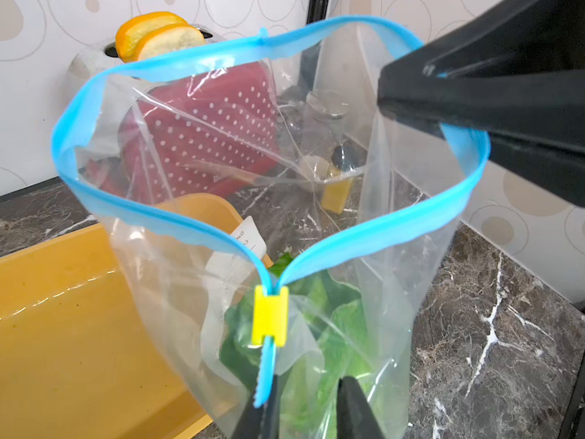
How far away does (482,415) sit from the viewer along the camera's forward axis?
369 millimetres

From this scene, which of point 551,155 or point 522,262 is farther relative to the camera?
point 522,262

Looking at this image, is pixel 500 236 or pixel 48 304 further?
pixel 500 236

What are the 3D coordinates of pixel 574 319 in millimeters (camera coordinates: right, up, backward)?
(443, -147, -469)

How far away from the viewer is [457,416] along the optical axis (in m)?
0.37

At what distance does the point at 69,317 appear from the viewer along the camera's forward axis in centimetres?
37.8

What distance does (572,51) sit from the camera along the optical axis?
9.7 cm

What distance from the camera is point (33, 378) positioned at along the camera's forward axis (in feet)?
1.11

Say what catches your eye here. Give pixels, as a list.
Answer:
- blue zip strip (154, 219)
- small bottle (334, 181)
- yellow slider (271, 315)

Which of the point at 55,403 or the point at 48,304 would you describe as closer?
the point at 55,403

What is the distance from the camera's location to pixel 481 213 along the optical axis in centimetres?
60.9

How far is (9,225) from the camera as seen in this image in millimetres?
450

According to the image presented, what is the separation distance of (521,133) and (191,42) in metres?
0.41

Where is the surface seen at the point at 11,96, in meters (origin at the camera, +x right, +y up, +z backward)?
(-0.390, 0.161, -0.449)

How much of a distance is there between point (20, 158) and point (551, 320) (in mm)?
852

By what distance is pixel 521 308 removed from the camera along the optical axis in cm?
46.8

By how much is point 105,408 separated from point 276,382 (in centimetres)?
33.8

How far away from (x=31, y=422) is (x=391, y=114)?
1.365ft
